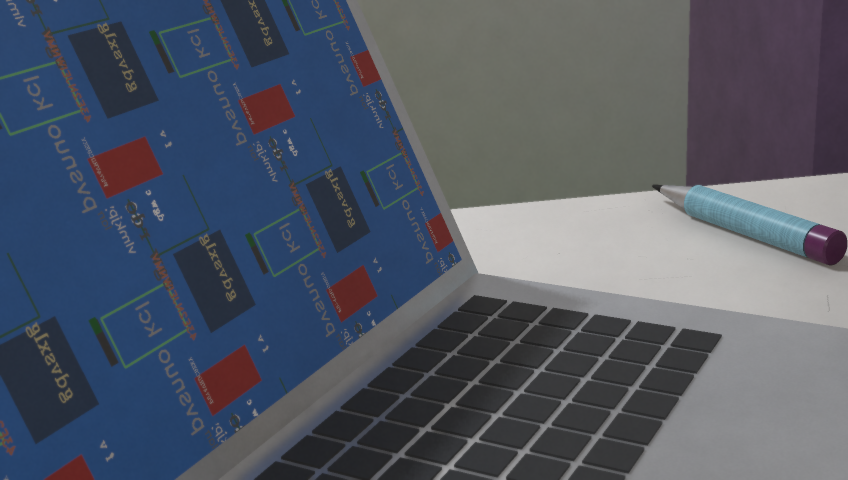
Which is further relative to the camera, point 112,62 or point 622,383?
point 622,383

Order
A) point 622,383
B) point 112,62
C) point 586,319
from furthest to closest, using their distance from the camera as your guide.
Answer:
1. point 586,319
2. point 622,383
3. point 112,62

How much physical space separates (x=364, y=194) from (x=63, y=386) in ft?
0.58

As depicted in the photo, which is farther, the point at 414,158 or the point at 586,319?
the point at 414,158

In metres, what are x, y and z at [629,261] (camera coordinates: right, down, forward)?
(0.102, 0.011, 0.581)

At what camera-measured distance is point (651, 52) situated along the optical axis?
2.81 meters

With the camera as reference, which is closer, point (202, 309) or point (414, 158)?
point (202, 309)

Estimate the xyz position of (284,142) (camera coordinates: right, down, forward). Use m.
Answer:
(-0.055, -0.039, 0.463)

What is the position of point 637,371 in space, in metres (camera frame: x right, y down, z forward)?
(0.081, 0.050, 0.443)

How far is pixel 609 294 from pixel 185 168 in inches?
7.88

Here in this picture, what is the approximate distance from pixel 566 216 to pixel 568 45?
2296 millimetres

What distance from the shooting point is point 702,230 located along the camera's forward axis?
616 millimetres

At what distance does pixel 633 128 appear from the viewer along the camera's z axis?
288.9 centimetres

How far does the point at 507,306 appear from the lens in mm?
507

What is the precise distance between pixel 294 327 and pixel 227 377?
0.04 metres

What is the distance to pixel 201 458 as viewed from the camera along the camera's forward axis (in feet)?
1.27

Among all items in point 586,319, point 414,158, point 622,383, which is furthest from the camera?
point 414,158

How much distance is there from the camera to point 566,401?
0.43 m

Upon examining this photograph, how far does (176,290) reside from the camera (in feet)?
1.30

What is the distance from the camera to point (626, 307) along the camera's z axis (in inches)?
19.71

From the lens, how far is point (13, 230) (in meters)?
0.35

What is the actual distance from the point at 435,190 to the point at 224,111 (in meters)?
0.13

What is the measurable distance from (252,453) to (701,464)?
0.499ft
